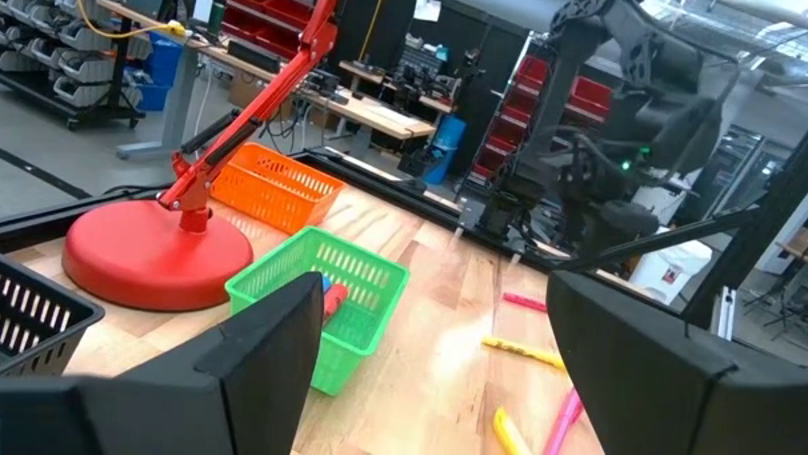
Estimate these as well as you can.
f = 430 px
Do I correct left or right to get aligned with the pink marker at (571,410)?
right
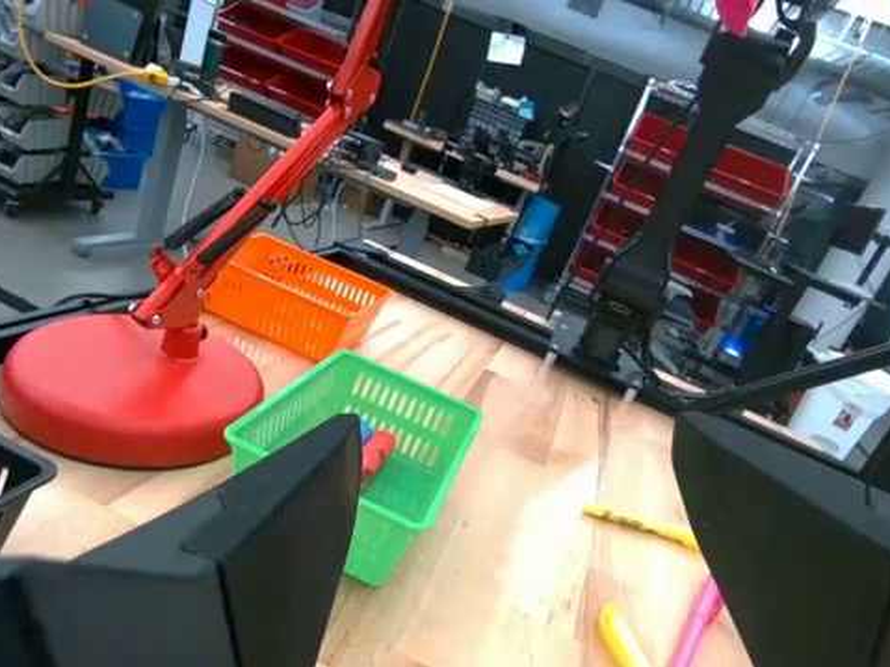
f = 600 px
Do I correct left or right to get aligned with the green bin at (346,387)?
left
